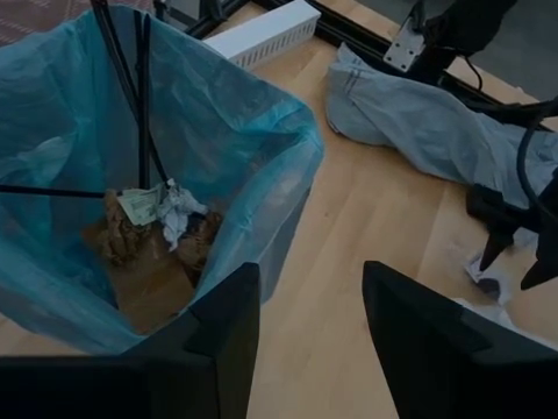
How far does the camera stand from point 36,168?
0.266m

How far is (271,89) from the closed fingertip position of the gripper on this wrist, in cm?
19.5

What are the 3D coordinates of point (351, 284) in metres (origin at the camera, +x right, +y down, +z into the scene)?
(0.091, 0.094, 0.471)

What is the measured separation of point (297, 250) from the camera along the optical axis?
18.83 inches

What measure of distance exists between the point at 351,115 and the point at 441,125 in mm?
139

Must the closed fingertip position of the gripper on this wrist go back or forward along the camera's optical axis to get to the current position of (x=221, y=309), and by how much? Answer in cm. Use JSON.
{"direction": "back", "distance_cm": 3.5}

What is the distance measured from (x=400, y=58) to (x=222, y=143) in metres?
0.532

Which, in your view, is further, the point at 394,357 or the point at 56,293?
the point at 56,293

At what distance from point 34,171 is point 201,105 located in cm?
13.1

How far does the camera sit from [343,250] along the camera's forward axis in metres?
0.493

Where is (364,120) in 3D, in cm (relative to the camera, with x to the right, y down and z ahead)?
(13.1, -13.6, 57.5)

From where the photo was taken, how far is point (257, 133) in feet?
0.949

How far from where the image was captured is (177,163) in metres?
0.353

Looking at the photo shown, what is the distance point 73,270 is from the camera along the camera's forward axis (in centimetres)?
34.6

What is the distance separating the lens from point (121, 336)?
0.629ft

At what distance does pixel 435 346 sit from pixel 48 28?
1341 mm

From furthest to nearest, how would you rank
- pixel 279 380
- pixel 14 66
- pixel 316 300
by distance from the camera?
pixel 316 300, pixel 279 380, pixel 14 66

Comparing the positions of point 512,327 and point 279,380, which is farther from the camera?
point 512,327

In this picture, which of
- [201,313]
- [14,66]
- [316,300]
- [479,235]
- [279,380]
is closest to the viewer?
[201,313]

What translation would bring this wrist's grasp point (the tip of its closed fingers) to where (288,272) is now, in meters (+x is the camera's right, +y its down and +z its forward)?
(0.001, 0.058, 0.352)

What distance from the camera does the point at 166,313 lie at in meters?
0.357

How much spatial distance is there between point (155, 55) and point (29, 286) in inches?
7.87

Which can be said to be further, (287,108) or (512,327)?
(512,327)

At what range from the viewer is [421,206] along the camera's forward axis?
56.3cm

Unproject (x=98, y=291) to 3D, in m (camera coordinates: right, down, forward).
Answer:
(-0.174, 0.079, 0.361)

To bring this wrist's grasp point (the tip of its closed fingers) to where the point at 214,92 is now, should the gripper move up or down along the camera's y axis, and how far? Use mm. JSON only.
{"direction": "up", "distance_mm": 110}

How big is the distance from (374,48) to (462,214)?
1.217 feet
